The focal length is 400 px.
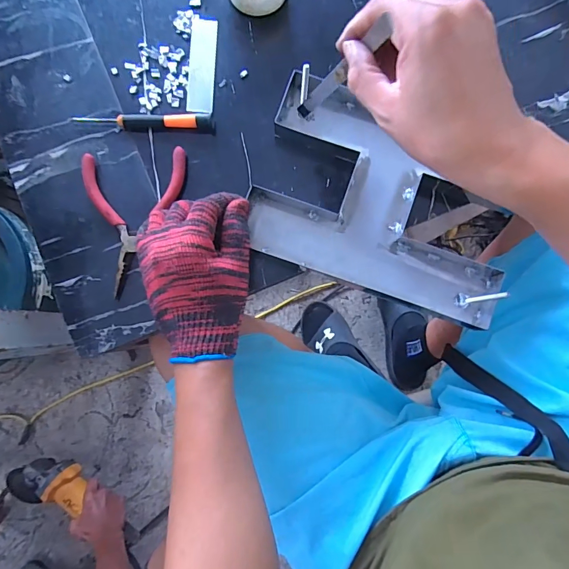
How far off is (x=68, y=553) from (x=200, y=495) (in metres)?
0.877

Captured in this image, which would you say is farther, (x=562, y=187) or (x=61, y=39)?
(x=61, y=39)

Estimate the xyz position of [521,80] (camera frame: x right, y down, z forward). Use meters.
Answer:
(0.247, -0.212, 0.414)

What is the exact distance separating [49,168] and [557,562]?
52.6 centimetres

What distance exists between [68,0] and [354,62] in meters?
0.349

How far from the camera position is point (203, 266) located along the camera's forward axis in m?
0.326

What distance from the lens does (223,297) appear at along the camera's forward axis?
1.099 feet

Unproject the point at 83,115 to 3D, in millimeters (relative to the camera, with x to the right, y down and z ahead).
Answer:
(-207, -173, 409)

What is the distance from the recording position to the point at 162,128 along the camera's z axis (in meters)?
0.409

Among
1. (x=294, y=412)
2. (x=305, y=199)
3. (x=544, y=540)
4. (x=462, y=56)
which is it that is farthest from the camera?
(x=294, y=412)

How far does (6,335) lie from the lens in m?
0.454

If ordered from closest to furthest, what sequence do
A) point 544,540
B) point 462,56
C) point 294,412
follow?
point 462,56 < point 544,540 < point 294,412

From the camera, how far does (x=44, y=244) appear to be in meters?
0.396

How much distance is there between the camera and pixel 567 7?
422 mm

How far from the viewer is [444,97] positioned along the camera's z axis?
23.2 cm

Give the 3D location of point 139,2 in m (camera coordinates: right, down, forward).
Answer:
(-0.154, -0.299, 0.423)

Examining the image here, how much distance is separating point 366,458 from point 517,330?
9.34 inches

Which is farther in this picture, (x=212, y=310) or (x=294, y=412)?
(x=294, y=412)

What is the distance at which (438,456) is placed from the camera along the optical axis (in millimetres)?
407

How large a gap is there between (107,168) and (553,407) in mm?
532

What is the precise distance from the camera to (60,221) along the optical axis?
39.8 centimetres

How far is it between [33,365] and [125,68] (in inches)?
32.58

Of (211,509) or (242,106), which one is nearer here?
(211,509)
